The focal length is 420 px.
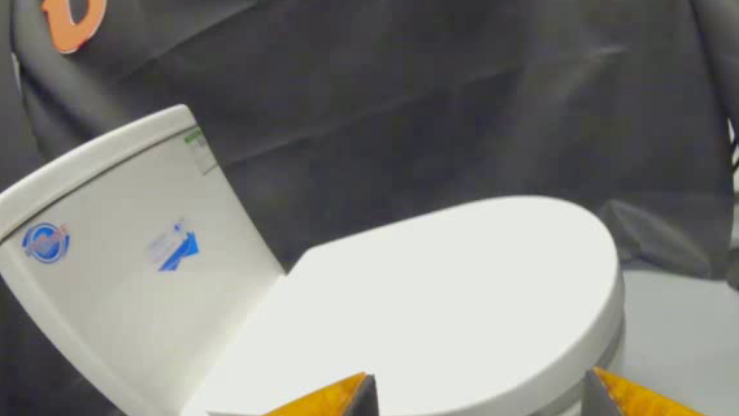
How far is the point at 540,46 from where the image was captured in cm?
84.3

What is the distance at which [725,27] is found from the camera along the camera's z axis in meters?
0.449

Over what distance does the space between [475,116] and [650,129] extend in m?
0.429

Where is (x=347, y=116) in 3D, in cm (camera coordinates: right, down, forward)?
(-6.3, -25.9, 102.8)

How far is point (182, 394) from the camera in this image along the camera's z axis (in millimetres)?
425

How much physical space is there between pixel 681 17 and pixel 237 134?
1.108 m

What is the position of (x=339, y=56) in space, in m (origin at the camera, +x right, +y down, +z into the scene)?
(-0.090, -0.408, 0.942)

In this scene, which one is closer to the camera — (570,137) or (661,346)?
(661,346)

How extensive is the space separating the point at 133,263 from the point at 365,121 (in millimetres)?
721

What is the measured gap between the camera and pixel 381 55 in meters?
0.931

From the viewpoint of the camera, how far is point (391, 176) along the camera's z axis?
1104mm

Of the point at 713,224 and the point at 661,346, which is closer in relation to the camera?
the point at 661,346

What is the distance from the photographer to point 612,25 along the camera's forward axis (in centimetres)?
72.0

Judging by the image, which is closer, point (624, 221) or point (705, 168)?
point (705, 168)

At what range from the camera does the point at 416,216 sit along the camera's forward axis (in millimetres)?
1159

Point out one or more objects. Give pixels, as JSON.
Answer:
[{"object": "closed toilet lid", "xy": [438, 313]}]

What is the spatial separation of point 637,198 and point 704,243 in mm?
237

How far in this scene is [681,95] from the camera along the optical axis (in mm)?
702
